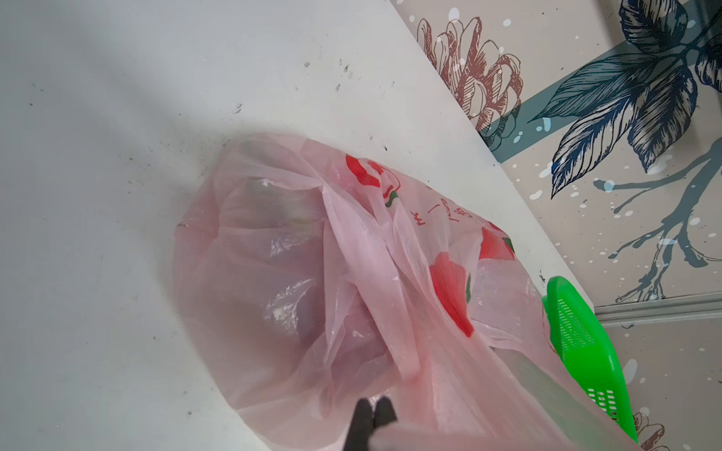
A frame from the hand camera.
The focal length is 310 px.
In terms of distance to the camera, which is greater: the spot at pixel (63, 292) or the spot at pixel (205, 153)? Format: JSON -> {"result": "spot at pixel (205, 153)"}
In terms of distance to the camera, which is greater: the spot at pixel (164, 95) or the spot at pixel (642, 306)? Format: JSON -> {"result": "spot at pixel (642, 306)"}
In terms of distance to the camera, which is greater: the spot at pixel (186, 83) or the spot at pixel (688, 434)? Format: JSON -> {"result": "spot at pixel (688, 434)"}
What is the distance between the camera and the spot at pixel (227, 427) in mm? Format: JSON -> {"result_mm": 189}
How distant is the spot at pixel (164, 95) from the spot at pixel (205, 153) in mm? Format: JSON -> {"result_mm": 44}
